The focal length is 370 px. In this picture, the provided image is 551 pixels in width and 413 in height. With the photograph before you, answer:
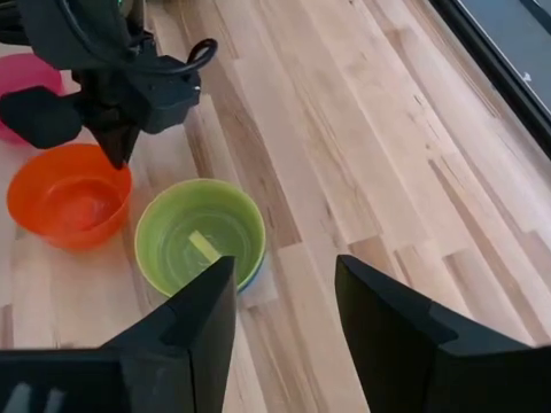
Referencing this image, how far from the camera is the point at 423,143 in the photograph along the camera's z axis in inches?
18.49

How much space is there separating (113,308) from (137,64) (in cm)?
23.7

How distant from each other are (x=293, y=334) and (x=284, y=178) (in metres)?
0.176

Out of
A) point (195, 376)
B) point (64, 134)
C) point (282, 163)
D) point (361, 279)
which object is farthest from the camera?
point (282, 163)

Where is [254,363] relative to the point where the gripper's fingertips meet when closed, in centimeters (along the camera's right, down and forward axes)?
(-2.5, 13.1, 24.6)

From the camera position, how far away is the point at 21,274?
38.0cm

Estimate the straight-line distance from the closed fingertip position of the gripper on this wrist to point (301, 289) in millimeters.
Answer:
287

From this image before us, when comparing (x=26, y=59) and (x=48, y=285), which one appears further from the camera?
(x=26, y=59)

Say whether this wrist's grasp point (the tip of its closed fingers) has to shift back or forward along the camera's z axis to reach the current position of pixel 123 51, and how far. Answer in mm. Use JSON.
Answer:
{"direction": "forward", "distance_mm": 159}

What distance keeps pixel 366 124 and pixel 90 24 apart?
0.342m

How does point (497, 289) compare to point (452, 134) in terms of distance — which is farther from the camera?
point (452, 134)

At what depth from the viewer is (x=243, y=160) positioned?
1.478ft

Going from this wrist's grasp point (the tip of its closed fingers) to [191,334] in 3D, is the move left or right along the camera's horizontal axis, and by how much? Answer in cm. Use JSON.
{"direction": "left", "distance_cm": 1.9}

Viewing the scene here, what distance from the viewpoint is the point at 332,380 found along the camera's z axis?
35.3 cm

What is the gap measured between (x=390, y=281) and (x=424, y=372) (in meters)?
0.027

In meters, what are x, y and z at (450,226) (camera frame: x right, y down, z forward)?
(0.194, 0.022, 0.424)

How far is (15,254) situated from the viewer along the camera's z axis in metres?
0.389

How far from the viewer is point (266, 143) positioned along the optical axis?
46.1cm

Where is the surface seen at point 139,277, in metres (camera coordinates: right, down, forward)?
(-0.144, 0.074, 0.385)

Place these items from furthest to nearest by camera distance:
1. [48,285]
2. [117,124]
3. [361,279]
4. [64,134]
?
[48,285], [117,124], [64,134], [361,279]

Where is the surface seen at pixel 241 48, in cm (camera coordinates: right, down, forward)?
(-4.9, -22.4, 52.8)

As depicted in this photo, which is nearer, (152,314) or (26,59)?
(152,314)

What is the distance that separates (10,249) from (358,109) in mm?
444

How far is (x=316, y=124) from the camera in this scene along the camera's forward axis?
18.77 inches

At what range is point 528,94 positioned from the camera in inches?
19.32

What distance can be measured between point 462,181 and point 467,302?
14.2cm

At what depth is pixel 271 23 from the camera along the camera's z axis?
0.551 metres
